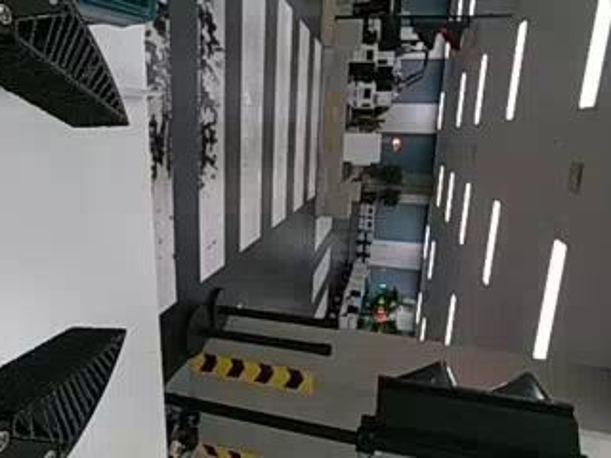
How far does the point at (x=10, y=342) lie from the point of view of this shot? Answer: About 0.44 meters from the camera.
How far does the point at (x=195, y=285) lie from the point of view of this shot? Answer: About 2.63 meters from the camera.
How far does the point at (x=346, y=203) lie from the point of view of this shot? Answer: About 6.95 meters from the camera.
